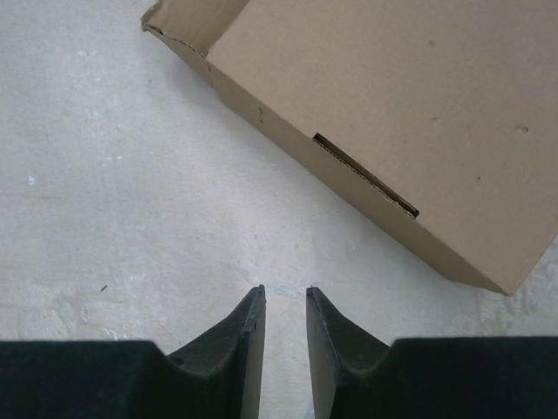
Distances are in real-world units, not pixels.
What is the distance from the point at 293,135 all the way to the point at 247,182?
2.27 inches

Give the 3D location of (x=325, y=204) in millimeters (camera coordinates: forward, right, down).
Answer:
(234, 29, -3)

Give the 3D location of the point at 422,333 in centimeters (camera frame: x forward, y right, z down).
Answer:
(23.3, 9.0, 7.8)

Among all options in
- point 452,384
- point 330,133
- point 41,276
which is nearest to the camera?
point 452,384

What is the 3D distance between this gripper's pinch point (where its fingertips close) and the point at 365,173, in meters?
0.06

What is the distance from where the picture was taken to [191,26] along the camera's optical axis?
0.20m

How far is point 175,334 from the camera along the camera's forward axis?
23.2cm

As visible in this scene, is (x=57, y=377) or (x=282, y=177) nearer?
(x=57, y=377)

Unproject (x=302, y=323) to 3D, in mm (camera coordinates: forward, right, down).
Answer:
(233, 14, 70)

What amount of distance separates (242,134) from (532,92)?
154 mm

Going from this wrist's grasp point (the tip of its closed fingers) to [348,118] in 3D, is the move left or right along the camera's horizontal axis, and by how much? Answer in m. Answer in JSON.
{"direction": "right", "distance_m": 0.028}

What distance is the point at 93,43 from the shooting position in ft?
0.77

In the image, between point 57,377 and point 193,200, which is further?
point 193,200

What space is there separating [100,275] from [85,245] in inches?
0.80

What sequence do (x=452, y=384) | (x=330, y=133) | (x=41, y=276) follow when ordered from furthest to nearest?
1. (x=41, y=276)
2. (x=330, y=133)
3. (x=452, y=384)

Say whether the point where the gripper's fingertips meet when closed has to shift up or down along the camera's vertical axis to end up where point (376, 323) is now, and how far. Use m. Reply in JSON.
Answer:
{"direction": "down", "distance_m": 0.043}

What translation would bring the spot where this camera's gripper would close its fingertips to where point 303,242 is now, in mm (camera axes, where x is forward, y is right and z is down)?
(85, 12, -8)

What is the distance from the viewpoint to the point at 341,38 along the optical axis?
171 millimetres

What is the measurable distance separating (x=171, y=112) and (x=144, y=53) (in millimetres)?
39

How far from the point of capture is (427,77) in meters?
0.17

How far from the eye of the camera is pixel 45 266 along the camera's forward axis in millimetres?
232

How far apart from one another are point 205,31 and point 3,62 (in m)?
0.13

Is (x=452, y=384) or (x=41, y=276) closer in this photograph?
(x=452, y=384)

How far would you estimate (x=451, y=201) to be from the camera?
17.1 cm

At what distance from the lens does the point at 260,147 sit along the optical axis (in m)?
0.23

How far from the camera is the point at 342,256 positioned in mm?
233

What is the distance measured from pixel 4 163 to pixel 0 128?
0.070ft
